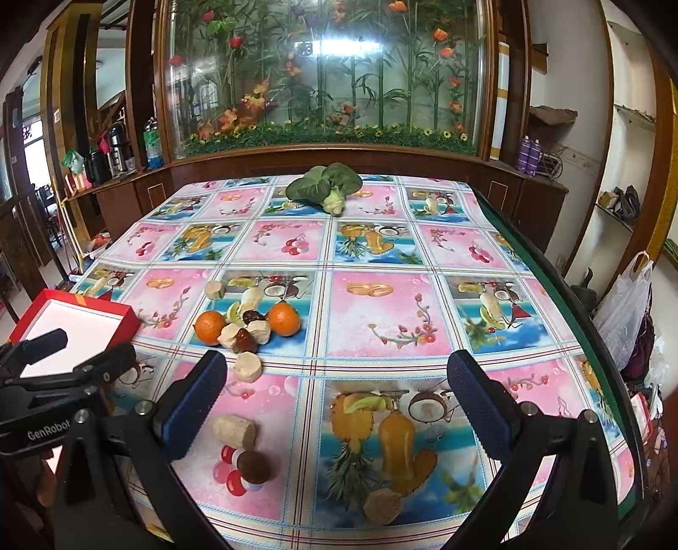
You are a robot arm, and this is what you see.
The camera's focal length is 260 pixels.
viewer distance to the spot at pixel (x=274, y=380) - 20.7 centimetres
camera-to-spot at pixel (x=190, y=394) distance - 7.2 centimetres
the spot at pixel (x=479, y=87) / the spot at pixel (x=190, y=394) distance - 162.3 centimetres
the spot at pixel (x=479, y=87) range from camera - 96.6 centimetres
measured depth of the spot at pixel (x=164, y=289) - 29.7 centimetres
